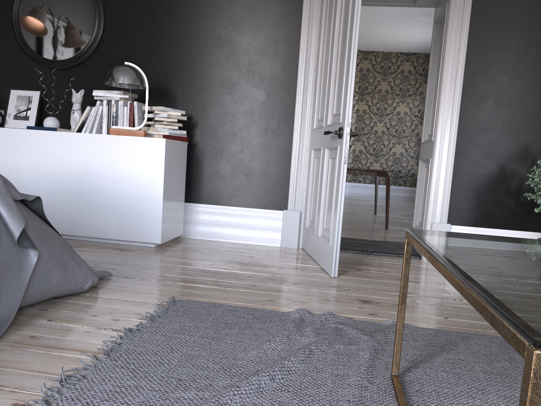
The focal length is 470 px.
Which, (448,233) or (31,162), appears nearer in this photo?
(448,233)

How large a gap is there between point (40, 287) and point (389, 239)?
3821mm

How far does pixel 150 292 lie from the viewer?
2587 millimetres

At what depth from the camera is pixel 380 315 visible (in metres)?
2.46

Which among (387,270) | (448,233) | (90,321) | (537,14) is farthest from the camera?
(537,14)

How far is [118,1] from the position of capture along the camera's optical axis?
4.28m

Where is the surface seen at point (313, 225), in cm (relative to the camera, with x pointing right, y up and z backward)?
(36, -11, -394)

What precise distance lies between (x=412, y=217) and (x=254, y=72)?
4630mm

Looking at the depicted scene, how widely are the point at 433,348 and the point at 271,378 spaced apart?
828mm

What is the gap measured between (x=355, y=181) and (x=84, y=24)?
31.7 feet

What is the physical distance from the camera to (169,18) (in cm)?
423

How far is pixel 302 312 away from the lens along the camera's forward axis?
2329 millimetres

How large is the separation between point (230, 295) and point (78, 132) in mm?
2371

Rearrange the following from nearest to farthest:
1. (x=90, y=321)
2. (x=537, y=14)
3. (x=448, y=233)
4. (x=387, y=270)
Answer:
1. (x=448, y=233)
2. (x=90, y=321)
3. (x=387, y=270)
4. (x=537, y=14)

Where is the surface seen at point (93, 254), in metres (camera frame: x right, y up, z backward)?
(-1.29, -0.31, -3.42)

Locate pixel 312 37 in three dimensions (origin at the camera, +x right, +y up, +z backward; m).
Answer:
(0.36, 1.51, -4.07)

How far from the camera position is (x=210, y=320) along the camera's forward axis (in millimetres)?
2200

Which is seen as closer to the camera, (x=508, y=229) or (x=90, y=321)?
(x=90, y=321)

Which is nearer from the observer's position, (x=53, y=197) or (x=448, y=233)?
(x=448, y=233)

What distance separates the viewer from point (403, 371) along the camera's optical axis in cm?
178

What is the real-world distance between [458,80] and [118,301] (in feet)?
10.5

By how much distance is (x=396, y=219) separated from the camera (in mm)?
7392

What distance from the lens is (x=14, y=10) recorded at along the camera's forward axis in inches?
172
